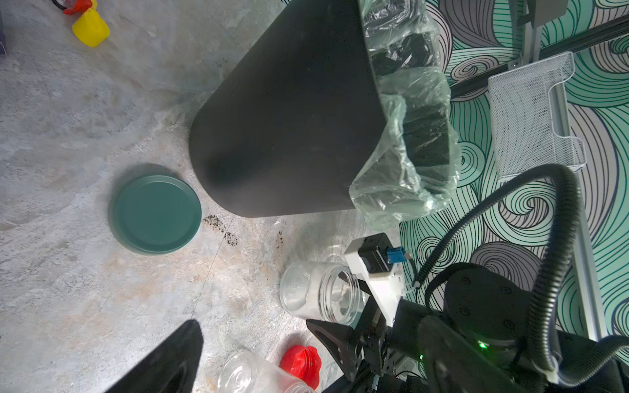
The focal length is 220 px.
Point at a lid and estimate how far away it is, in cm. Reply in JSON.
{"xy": [156, 205], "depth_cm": 23.8}
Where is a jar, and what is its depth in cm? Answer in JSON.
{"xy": [319, 291], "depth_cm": 30.2}
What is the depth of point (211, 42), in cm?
32.2
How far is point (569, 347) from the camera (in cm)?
15.3
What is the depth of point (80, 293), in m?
0.200
